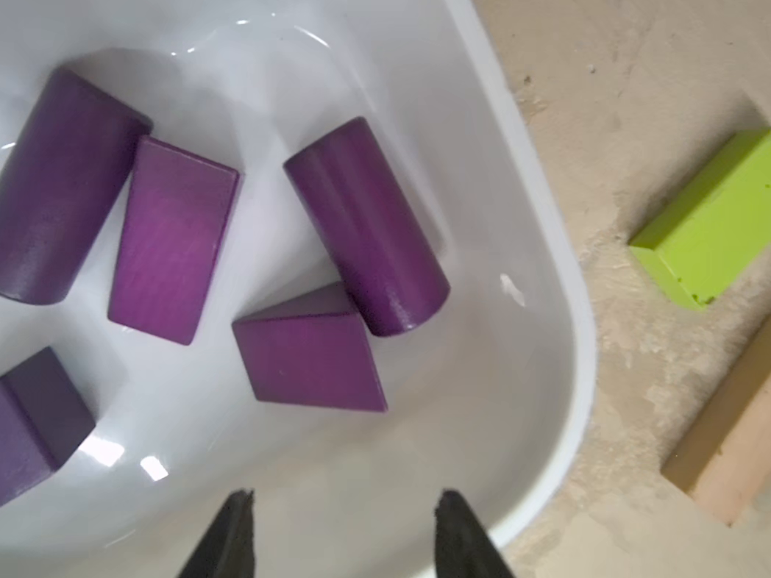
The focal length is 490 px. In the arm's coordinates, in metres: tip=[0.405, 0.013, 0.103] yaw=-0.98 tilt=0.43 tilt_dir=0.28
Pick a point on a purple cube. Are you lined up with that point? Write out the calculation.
Purple cube: at (0, 440)
Going straight down, the gripper lands at: (324, 403)
Offset right in the picture ≈ -0.090 m
Offset up in the picture ≈ -0.005 m
Picture right, in the arm's axes = (cos(yaw), sin(yaw)) = (cos(-0.98), sin(-0.98)) = (0.557, -0.830)
Picture up, in the arm's axes = (-sin(yaw), cos(yaw)) = (0.830, 0.557)
Move = offset right × picture right + offset up × picture up = -0.090 × (0.557, -0.830) + (-0.005) × (0.830, 0.557) = (-0.054, 0.072) m
Goal = tip + move = (0.405, 0.013) + (-0.054, 0.072) = (0.351, 0.085) m
Distance to move = √((-0.054)² + 0.072²) = 0.090 m
Lined up (within 0.02 m)? 0.090 ≥ 0.02, so no
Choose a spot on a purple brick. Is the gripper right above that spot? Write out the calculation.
Purple brick: at (182, 186)
Going straight down, the gripper lands at: (324, 403)
Offset right in the picture ≈ -0.040 m
Offset up in the picture ≈ 0.061 m
Picture right, in the arm's axes = (cos(yaw), sin(yaw)) = (cos(-0.98), sin(-0.98)) = (0.557, -0.830)
Picture up, in the arm's axes = (-sin(yaw), cos(yaw)) = (0.830, 0.557)
Move = offset right × picture right + offset up × picture up = -0.040 × (0.557, -0.830) + 0.061 × (0.830, 0.557) = (0.028, 0.067) m
Goal = tip + move = (0.405, 0.013) + (0.028, 0.067) = (0.433, 0.080) m
Distance to move = √(0.028² + 0.067²) = 0.073 m
Lined up (within 0.02 m)? 0.073 ≥ 0.02, so no
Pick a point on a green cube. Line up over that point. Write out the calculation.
Green cube: at (750, 189)
Going straight down, the gripper lands at: (324, 403)
Offset right in the picture ≈ 0.154 m
Offset up in the picture ≈ 0.059 m
Picture right, in the arm's axes = (cos(yaw), sin(yaw)) = (cos(-0.98), sin(-0.98)) = (0.557, -0.830)
Picture up, in the arm's axes = (-sin(yaw), cos(yaw)) = (0.830, 0.557)
Move = offset right × picture right + offset up × picture up = 0.154 × (0.557, -0.830) + 0.059 × (0.830, 0.557) = (0.135, -0.095) m
Goal = tip + move = (0.405, 0.013) + (0.135, -0.095) = (0.540, -0.082) m
Distance to move = √(0.135² + (-0.095)²) = 0.165 m
Lined up already (within 0.02 m)? 0.165 ≥ 0.02, so no
